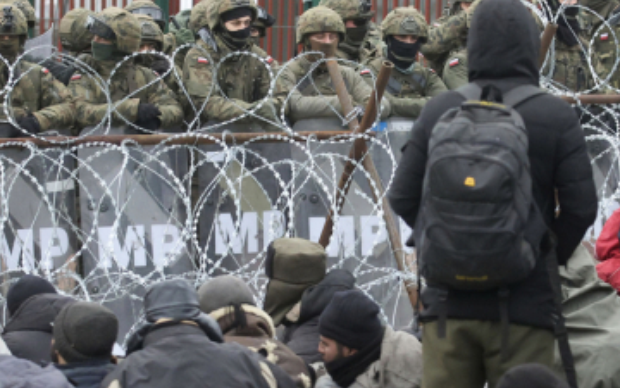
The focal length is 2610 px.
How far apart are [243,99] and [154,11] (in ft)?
9.54

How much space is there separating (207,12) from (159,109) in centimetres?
175

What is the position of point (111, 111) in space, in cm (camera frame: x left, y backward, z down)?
(109, -1428, -45)

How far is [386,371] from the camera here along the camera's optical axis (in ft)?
34.6

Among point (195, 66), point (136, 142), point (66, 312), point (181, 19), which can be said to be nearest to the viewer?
point (66, 312)

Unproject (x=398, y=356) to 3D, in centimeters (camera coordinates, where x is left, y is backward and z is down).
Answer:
(-36, -1062, 66)

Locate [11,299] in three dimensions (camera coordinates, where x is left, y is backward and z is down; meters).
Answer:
(1.35, -11.78, 0.48)

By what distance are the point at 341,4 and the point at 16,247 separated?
5.53 meters

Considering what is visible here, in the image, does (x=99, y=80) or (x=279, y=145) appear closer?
(x=279, y=145)

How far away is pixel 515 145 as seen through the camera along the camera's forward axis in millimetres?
8166

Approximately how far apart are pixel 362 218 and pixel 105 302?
1.52m

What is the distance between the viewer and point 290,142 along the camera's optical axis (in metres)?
14.1

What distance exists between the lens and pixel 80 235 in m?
13.9

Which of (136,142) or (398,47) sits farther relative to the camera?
(398,47)

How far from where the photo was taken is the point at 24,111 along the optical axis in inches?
623

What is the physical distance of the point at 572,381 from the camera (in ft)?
29.0

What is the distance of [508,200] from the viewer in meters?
8.10

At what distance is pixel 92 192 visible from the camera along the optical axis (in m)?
13.8

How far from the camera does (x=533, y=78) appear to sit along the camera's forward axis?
8984mm

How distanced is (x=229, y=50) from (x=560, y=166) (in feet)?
27.5

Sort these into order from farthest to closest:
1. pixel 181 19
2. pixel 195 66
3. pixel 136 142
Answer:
pixel 181 19
pixel 195 66
pixel 136 142

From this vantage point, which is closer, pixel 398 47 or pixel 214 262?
pixel 214 262

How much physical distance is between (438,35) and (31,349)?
9.33m
